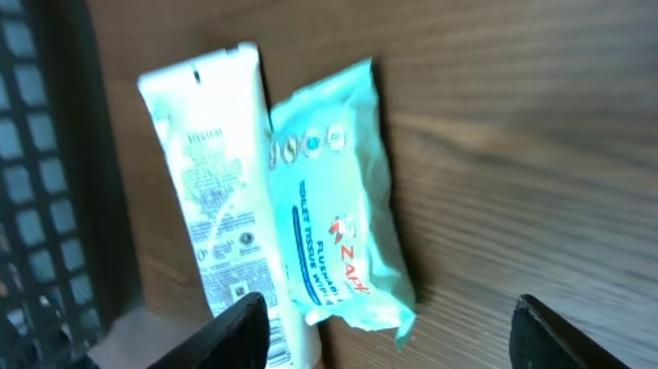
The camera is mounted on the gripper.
- Check the length of the teal packet.
- About 11.7 centimeters.
- please estimate depth for the teal packet
- About 18.6 centimeters.
